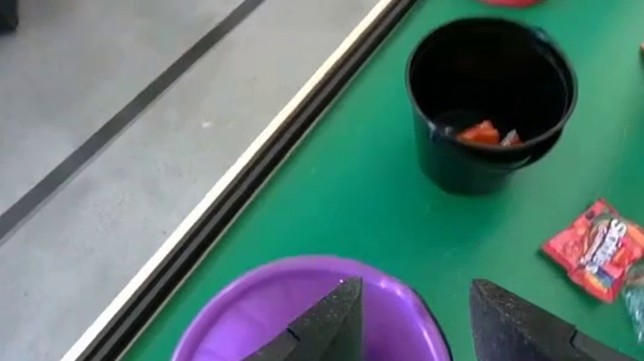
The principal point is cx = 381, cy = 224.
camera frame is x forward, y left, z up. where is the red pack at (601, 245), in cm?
(39.0, -21.2, -1.9)
